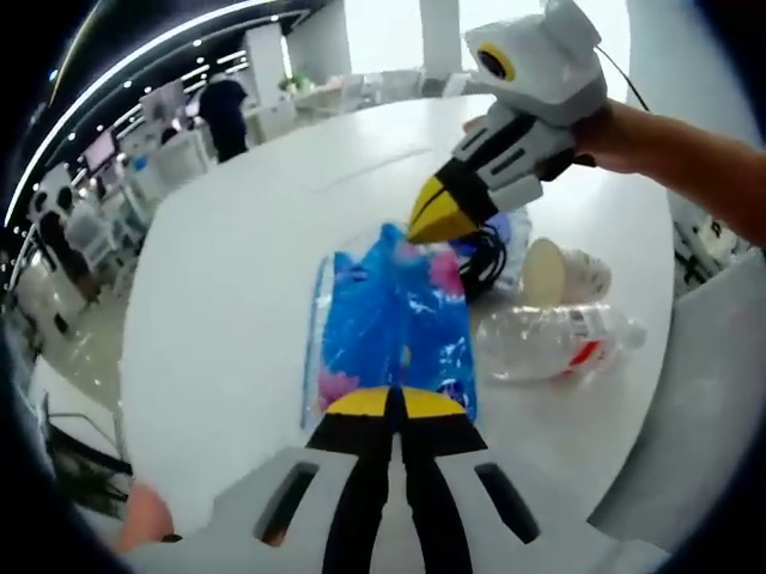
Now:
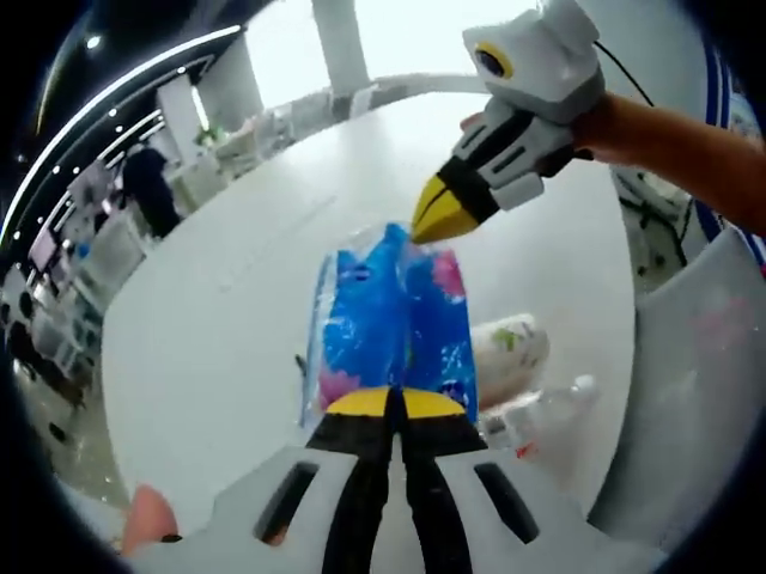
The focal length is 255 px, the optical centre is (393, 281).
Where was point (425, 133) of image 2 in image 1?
hidden
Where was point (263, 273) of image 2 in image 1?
[359, 185]
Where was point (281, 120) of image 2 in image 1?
[369, 85]
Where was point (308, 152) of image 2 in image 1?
[402, 113]
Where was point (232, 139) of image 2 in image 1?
[316, 92]
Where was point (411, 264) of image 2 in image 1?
moved
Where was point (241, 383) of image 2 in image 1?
[319, 259]
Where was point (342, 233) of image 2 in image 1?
hidden
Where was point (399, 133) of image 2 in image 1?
hidden
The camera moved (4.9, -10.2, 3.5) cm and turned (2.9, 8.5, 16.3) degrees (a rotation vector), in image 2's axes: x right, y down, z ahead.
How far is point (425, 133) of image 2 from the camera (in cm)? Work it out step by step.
Same point in image 1: hidden, so can't triangulate
Depth ≈ 74.1 cm
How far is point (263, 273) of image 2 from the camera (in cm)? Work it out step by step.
Same point in image 1: (359, 185)
Lens distortion: too large to triangulate
Depth ≈ 37.8 cm
